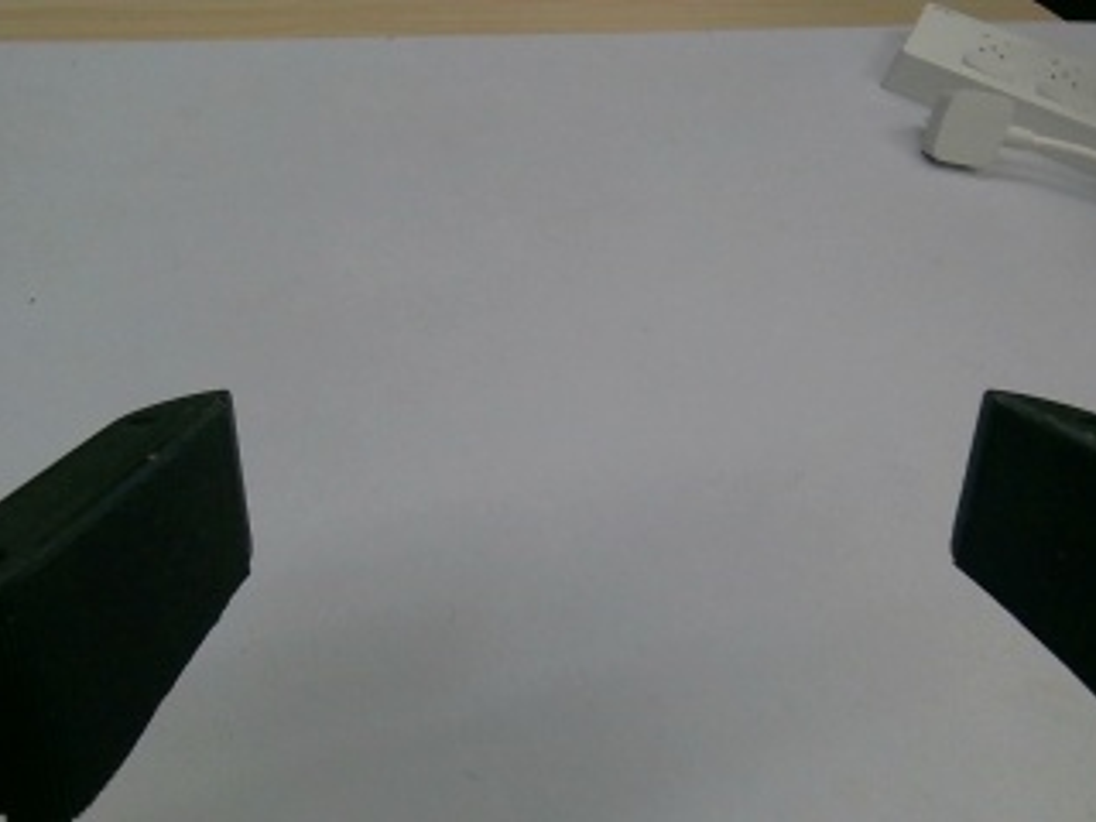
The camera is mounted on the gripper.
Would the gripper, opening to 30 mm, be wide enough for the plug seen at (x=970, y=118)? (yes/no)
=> No.
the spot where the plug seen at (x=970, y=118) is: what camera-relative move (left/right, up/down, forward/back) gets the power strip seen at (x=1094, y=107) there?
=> Left: 91 mm, then down: 20 mm, then back: 35 mm.
